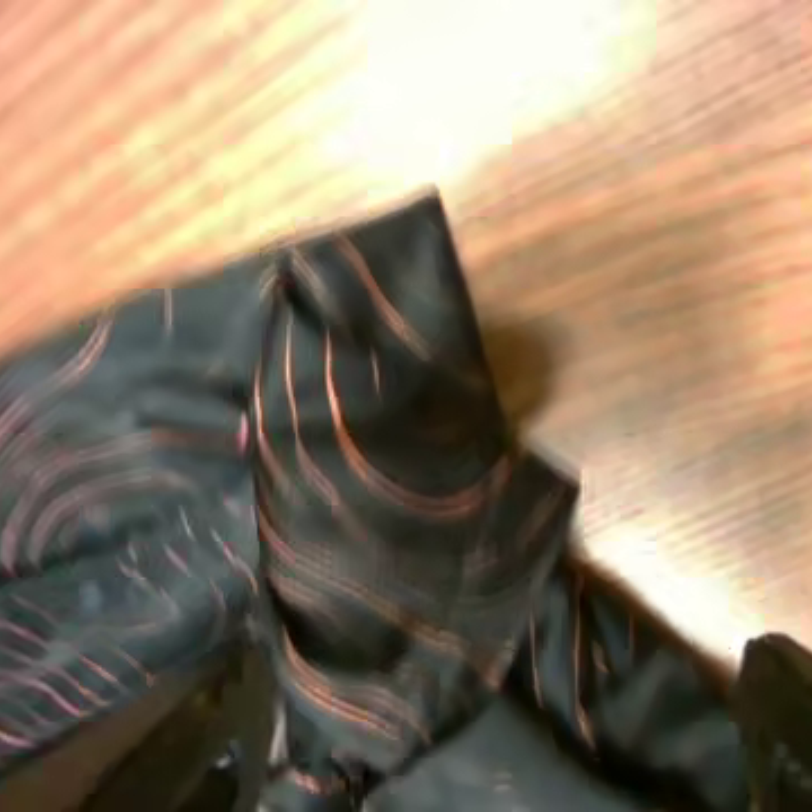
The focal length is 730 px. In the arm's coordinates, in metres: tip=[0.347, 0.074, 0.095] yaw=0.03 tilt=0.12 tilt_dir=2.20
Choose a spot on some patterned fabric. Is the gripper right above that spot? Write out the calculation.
Patterned fabric: at (237, 452)
Spot straight below the gripper: (535, 409)
Error right in the image ≈ -0.078 m
Error up in the image ≈ -0.012 m
Image right, in the arm's axes = (cos(yaw), sin(yaw)) = (cos(0.03), sin(0.03)) = (1.000, 0.030)
Image up, in the arm's axes = (-sin(yaw), cos(yaw)) = (-0.030, 1.000)
Move = error right × image right + error up × image up = -0.078 × (1.000, 0.030) + (-0.012) × (-0.030, 1.000) = (-0.078, -0.014) m
Goal = tip + move = (0.347, 0.074) + (-0.078, -0.014) = (0.269, 0.060) m
Length of the move = √((-0.078)² + (-0.014)²) = 0.079 m
Lined up (within 0.02 m)? 0.079 ≥ 0.02, so no
